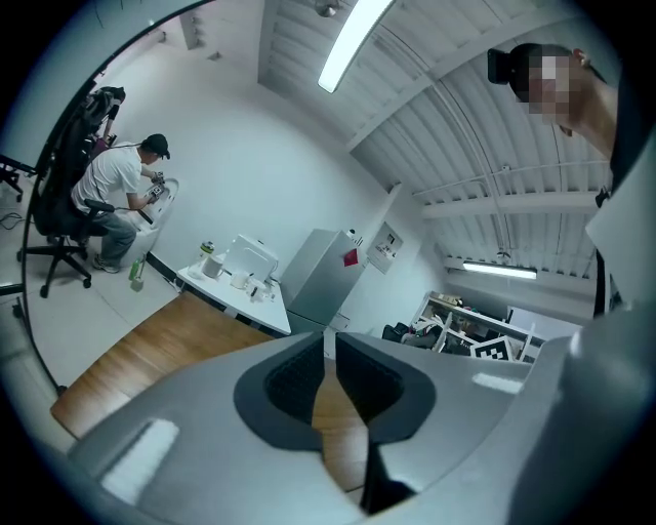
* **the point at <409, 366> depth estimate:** 6 centimeters
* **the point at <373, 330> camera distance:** 230 centimeters
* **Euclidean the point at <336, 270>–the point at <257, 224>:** 100 centimeters
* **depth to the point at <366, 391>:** 7 centimeters
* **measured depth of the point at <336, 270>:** 146 centimeters
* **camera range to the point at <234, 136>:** 129 centimeters
